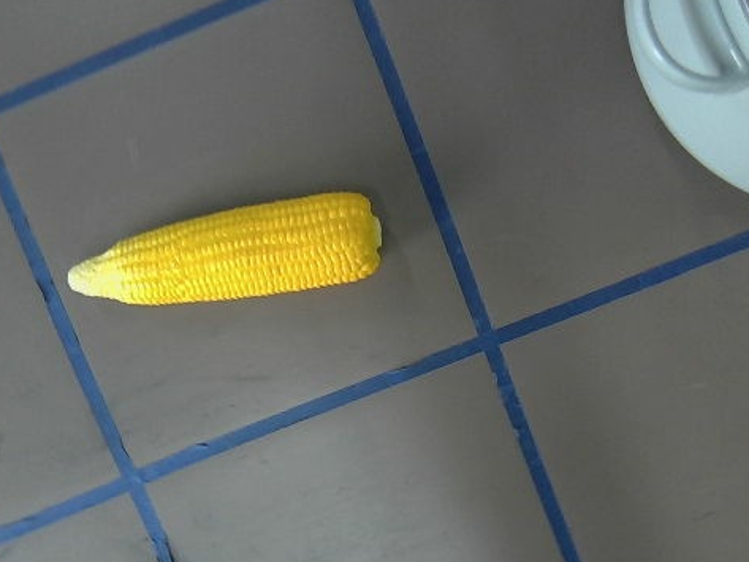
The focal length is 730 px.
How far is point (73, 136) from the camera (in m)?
0.439
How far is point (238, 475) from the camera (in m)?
0.459
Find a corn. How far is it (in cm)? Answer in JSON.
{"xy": [309, 243], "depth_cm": 39.6}
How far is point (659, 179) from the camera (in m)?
0.435
